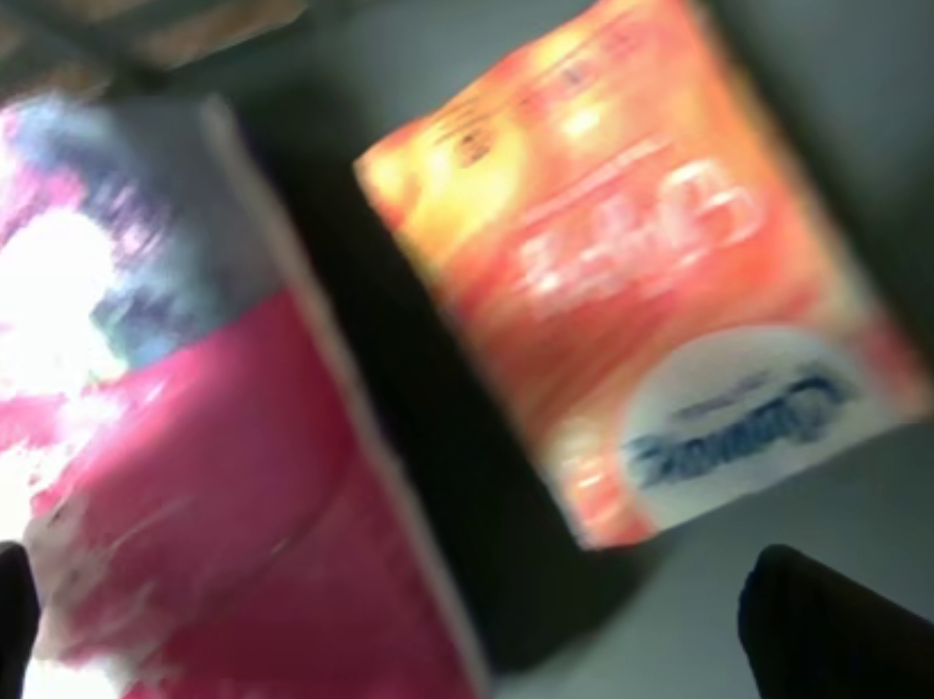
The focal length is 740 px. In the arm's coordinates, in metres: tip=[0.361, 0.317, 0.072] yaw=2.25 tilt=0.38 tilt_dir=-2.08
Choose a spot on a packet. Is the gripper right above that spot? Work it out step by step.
Packet: pixel (595, 206)
Where the gripper would land: (420, 467)
Offset right in the picture ≈ 0.027 m
Offset up in the picture ≈ 0.050 m
Picture right, in the arm's axes = (cos(yaw), sin(yaw)) = (cos(2.25), sin(2.25)) = (-0.628, 0.778)
Picture up, in the arm's axes = (-sin(yaw), cos(yaw)) = (-0.778, -0.628)
Move = offset right × picture right + offset up × picture up = 0.027 × (-0.628, 0.778) + 0.050 × (-0.778, -0.628) = (-0.056, -0.010) m
Target = tip + move = (0.361, 0.317) + (-0.056, -0.010) = (0.305, 0.307) m
Distance to move = √((-0.056)² + (-0.010)²) = 0.057 m
Lined up (within 0.02 m)? 0.057 ≥ 0.02, so no
